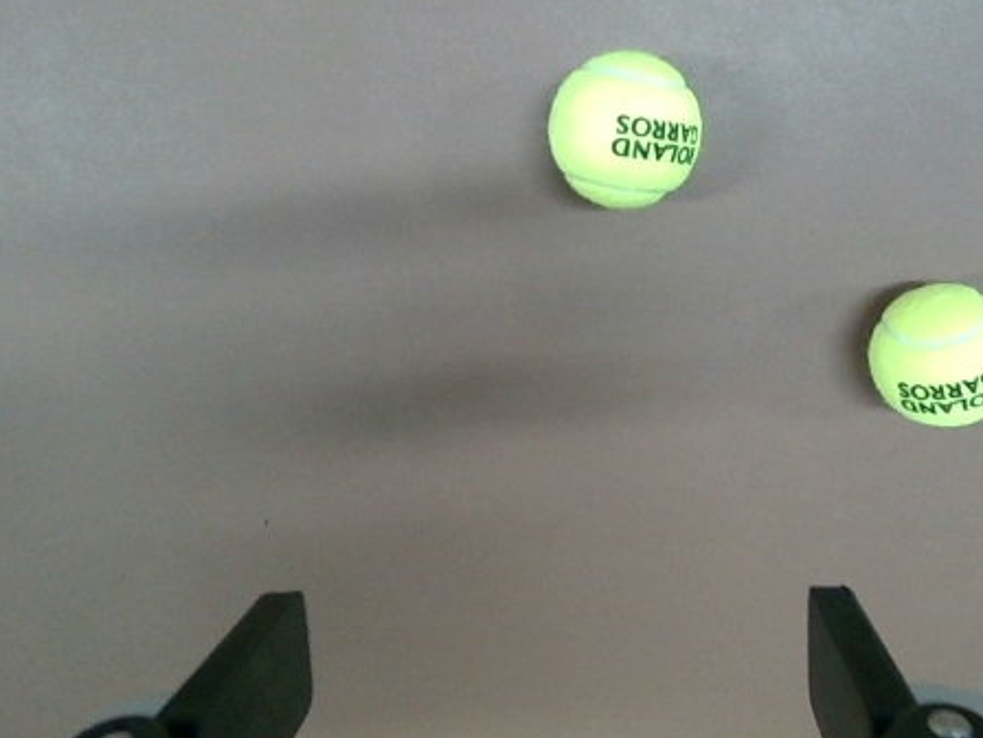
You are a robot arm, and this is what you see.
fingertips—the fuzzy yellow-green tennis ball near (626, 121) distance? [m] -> 0.225 metres
